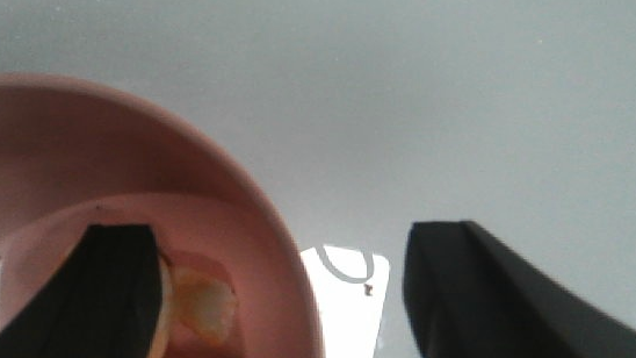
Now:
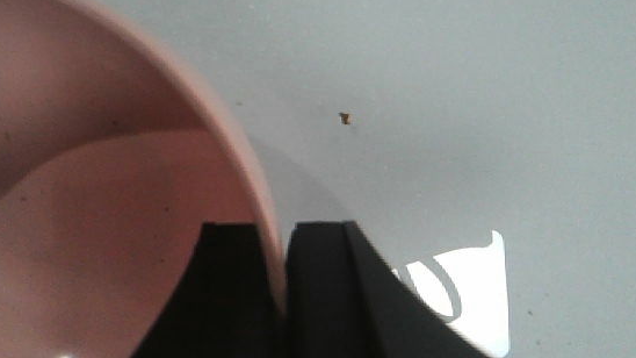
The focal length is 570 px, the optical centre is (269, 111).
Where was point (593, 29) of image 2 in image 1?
[598, 248]
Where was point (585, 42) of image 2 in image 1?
[588, 257]
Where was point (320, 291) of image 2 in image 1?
on the gripper
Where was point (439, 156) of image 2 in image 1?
hidden
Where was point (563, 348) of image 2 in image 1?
out of view
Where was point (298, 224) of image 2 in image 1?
on the gripper
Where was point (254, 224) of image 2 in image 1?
on the gripper
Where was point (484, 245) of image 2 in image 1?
out of view
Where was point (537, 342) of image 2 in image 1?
out of view
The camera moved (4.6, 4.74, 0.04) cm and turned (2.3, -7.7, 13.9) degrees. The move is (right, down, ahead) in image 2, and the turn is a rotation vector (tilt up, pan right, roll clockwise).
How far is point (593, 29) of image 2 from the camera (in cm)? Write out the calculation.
Same point in image 1: (598, 248)
Lens distortion: small
Without the rotation = (598, 248) rotated by (-2.3, 7.7, -13.9) degrees = (742, 185)
Shift in y = 185 − 29 = 156 px
Pixels from centre = 185 − 111 = 74 px
Depth = (focal length × move down − pixels from centre × move ahead) / shift = (570 × 4.74 − 74 × 0.04) / 156 = (2701.8 − 2.96) / 156 = 2698.84 / 156 = 17.3 cm
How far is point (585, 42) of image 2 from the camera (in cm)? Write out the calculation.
Same point in image 1: (588, 257)
Lens distortion: small
Without the rotation = (588, 257) rotated by (-2.3, 7.7, -13.9) degrees = (733, 197)
Shift in y = 197 − 42 = 155 px
Pixels from centre = 197 − 111 = 86 px
Depth = (focal length × move down − pixels from centre × move ahead) / shift = (570 × 4.74 − 86 × 0.04) / 155 = (2701.8 − 3.44) / 155 = 2698.36 / 155 = 17.4 cm
